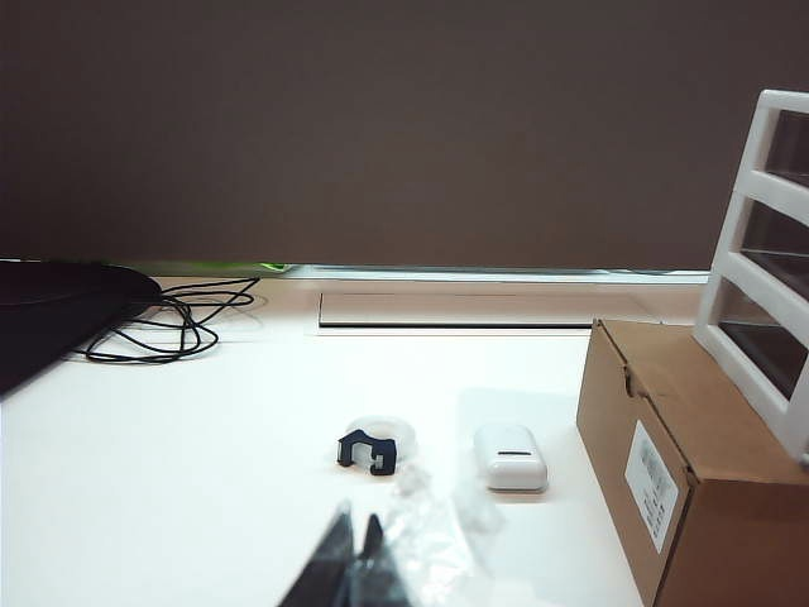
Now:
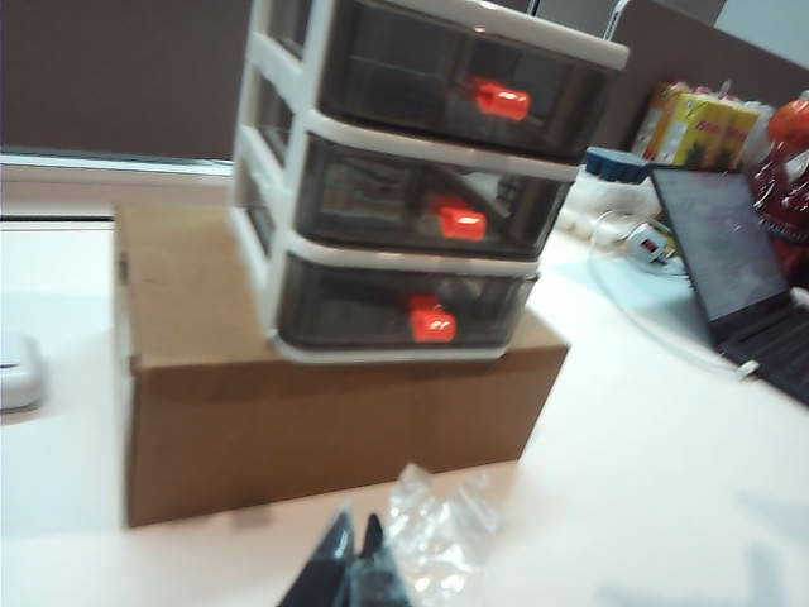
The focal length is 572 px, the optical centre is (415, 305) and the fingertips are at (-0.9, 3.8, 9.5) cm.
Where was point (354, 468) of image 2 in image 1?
out of view
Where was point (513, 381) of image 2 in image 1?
out of view
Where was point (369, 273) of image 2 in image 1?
out of view
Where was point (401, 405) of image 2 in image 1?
out of view
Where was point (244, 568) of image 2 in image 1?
out of view
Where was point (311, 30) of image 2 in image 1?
out of view
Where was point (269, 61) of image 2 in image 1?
[780, 194]
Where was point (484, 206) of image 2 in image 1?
out of view
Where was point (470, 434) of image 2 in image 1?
out of view
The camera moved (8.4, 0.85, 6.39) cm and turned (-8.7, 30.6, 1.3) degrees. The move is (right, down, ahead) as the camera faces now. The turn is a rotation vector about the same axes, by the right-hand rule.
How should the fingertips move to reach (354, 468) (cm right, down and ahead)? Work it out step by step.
Match in image 1: out of view, so can't triangulate
Depth ~ 31.8 cm
Right of the camera = (x - centre x) * depth / focal length = (354 - 415) * 31.8 / 572 = -3.4 cm
Down from the camera = (y - centre y) * depth / focal length = (468 - 305) * 31.8 / 572 = 9.1 cm
Offset = (right, down, depth) - fingertips = (-3.4, 9.1, 31.8) - (-0.9, 3.8, 9.5) = (-2.5, 5.3, 22.3) cm
Would the fingertips close on that exact spot? no
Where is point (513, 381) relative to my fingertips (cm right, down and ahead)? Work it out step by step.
Match in image 1: out of view, so can't triangulate
Depth ~ 34.2 cm
Right of the camera = (x - centre x) * depth / focal length = (513 - 415) * 34.2 / 572 = 5.9 cm
Down from the camera = (y - centre y) * depth / focal length = (381 - 305) * 34.2 / 572 = 4.5 cm
Offset = (right, down, depth) - fingertips = (5.9, 4.5, 34.2) - (-0.9, 3.8, 9.5) = (6.8, 0.7, 24.7) cm
Would the fingertips close on that exact spot? no
